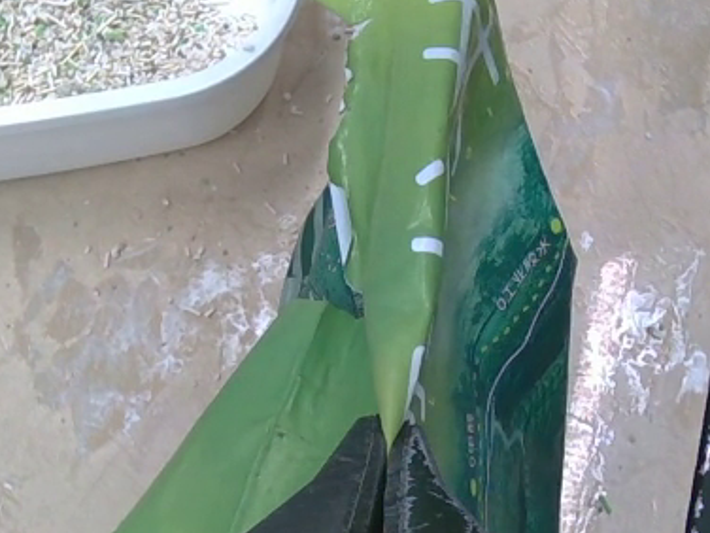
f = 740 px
[INFO] the green bag seen at (x=465, y=295) or the point at (x=2, y=36) farther away: The point at (x=2, y=36)
[INFO] depth offset the point at (x=119, y=29) relative to the point at (x=603, y=530): 81 millimetres
[INFO] camera depth of the point at (x=153, y=103): 299 millimetres
[INFO] the point at (x=389, y=239) z distance from camera: 146 millimetres
[INFO] the point at (x=195, y=17) distance from viewpoint: 397 millimetres
[INFO] the point at (x=352, y=227) depth from viewpoint: 156 millimetres
